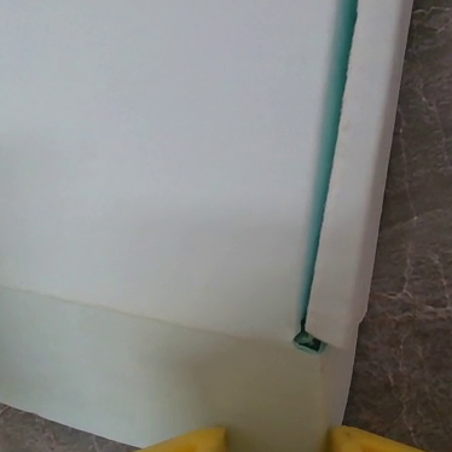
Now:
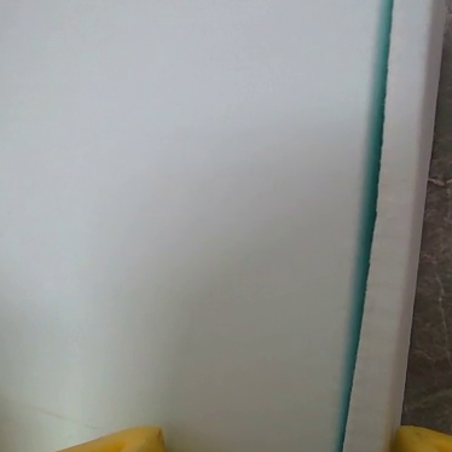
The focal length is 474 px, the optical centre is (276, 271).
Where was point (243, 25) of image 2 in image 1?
out of view
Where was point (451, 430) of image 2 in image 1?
[406, 264]
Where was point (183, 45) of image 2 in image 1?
out of view
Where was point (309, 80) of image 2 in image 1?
out of view
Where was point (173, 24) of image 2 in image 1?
out of view
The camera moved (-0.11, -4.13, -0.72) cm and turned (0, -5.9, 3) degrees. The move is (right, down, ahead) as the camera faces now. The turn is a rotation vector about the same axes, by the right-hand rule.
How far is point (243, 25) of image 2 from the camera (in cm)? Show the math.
In image 1: out of view, so can't triangulate
Depth: about 9.3 cm
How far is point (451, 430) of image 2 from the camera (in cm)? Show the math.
In image 1: (406, 264)
Lens distortion: small
Without the rotation = (406, 264) rotated by (0, 5.9, -3) degrees = (460, 255)
Shift in y = 255 - 430 = -175 px
Pixels from centre = 255 - 271 = -16 px
Depth = (focal length * move down - pixels from centre * move ahead) / shift = (474 * (-4.13) - (-16) * (-0.72)) / (-175) = (-1957.62 - 11.52) / (-175) = -1969.14 / (-175) = 11.3 cm
